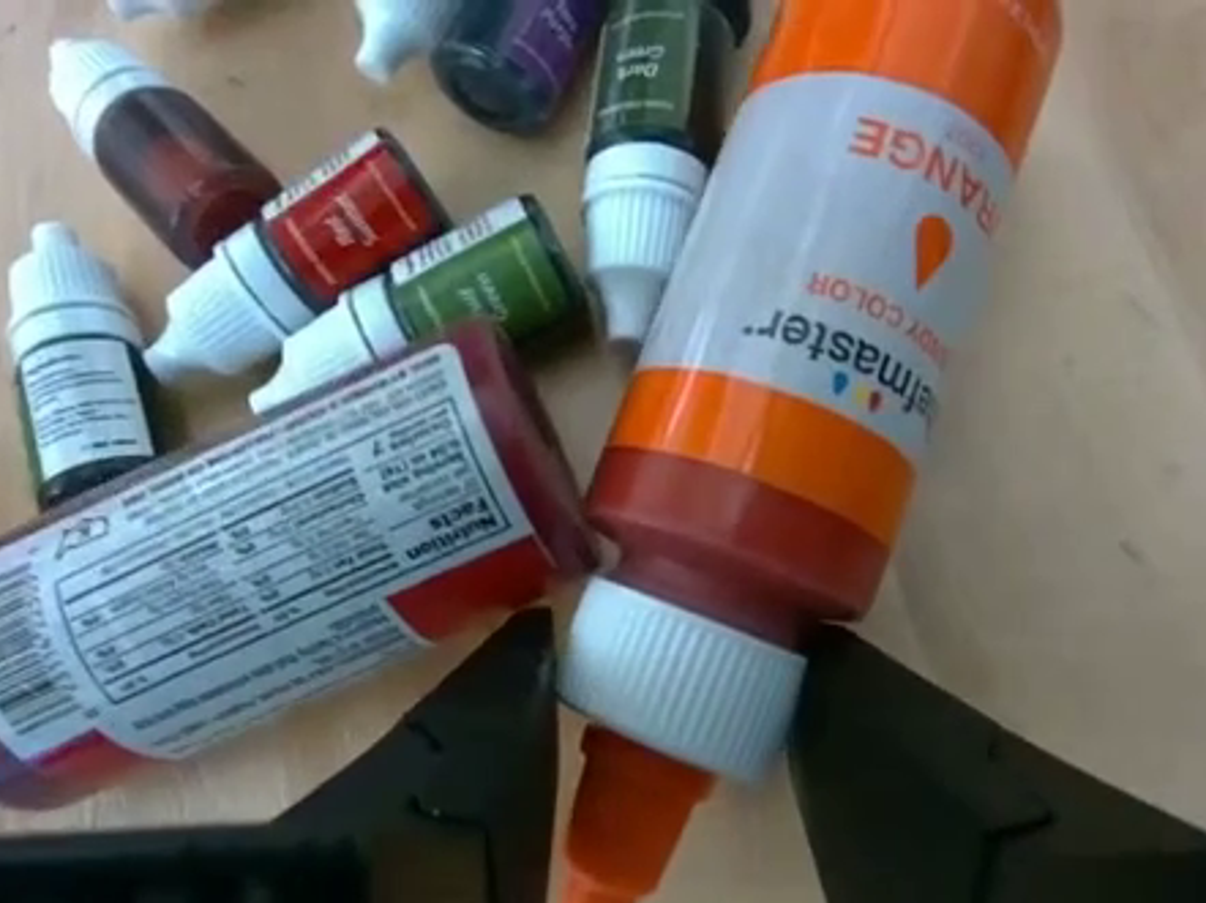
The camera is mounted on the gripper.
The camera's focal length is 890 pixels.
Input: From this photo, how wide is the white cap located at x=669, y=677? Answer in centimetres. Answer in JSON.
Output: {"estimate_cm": 1.4}
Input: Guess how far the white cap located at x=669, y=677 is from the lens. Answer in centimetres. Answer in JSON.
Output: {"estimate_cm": 8.8}
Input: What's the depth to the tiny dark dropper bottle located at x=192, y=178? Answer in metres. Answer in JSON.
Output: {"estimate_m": 0.127}
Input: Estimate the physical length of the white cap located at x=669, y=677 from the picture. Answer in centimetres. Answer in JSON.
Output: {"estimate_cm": 2.5}
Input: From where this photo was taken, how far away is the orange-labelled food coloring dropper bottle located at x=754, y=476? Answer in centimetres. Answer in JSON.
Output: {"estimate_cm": 8.6}
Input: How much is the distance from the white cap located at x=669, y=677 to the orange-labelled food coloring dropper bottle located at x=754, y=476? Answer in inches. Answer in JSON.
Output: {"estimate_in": 0.9}
